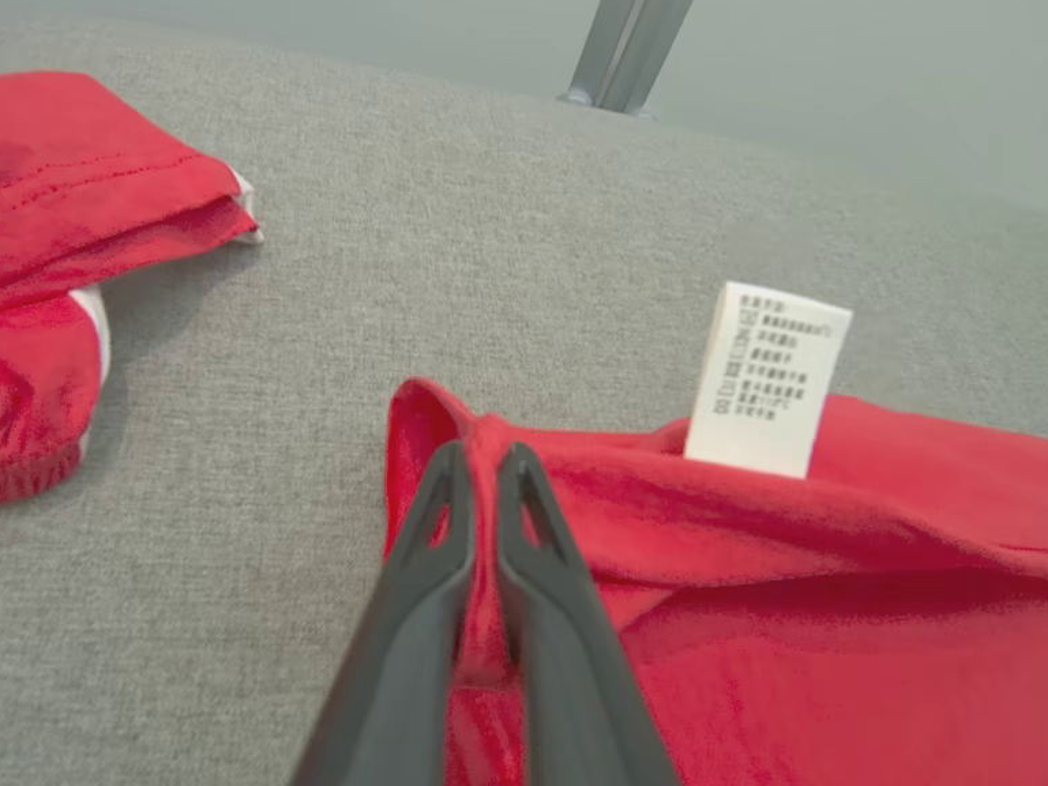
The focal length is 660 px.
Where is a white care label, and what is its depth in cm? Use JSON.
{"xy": [776, 338], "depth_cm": 11.8}
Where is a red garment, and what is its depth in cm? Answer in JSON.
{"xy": [994, 726], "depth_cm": 17.2}
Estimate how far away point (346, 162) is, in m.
0.254
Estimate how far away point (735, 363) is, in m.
0.117
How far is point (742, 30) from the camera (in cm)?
59.4
